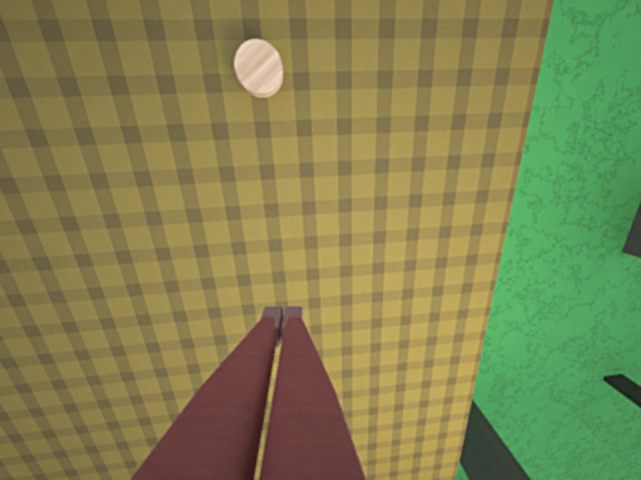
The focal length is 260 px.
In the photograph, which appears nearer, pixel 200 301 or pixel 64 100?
pixel 64 100

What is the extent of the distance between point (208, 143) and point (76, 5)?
0.148m

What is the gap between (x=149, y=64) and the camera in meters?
0.249

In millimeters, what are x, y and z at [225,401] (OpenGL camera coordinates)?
(-22, -37, -60)

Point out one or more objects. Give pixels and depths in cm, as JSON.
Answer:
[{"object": "cylinder", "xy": [258, 68], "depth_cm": 24.0}]

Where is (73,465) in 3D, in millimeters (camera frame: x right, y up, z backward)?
(-384, -351, -406)

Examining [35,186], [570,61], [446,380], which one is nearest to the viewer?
[35,186]

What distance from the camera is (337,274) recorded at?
346 mm

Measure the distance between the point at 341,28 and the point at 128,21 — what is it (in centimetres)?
19.6

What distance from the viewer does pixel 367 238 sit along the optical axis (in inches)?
13.13

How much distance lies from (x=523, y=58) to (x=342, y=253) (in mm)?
293

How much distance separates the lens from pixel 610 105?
3.886 ft

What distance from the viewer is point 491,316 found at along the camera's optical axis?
4.981 feet

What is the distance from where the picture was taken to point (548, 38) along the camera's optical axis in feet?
3.492

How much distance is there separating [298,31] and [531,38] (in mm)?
247

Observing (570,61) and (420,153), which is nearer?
(420,153)

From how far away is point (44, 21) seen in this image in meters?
0.231

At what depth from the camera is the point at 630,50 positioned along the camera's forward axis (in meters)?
1.115
